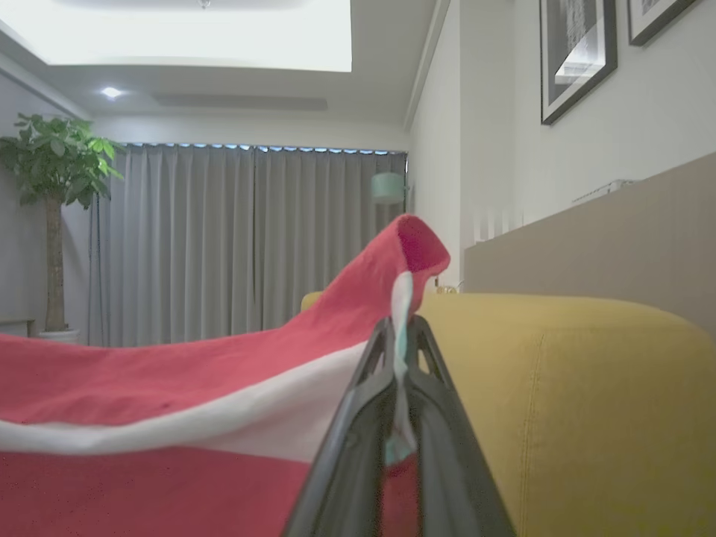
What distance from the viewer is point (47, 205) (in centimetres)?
316.6

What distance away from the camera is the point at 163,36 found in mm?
2559

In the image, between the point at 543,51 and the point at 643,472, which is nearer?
the point at 643,472

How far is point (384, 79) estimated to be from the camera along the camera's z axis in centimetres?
316.9

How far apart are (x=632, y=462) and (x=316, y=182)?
367.9 cm

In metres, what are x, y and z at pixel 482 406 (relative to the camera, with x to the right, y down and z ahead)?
(0.171, 0.189, 0.476)

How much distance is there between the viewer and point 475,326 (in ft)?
2.019

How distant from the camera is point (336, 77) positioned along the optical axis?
3186mm

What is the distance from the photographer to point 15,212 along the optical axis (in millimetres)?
2934

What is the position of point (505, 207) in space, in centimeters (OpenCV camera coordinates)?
(71.0, -29.5, 173.7)

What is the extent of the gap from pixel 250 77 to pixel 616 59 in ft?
9.594

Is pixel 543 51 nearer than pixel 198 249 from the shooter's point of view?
Yes

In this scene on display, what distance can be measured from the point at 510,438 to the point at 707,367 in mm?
247

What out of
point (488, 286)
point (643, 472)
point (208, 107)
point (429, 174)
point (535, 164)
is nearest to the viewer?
point (643, 472)

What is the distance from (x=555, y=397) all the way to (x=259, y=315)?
355.5 centimetres

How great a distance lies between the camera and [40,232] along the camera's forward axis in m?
3.172

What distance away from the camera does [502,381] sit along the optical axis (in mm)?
443
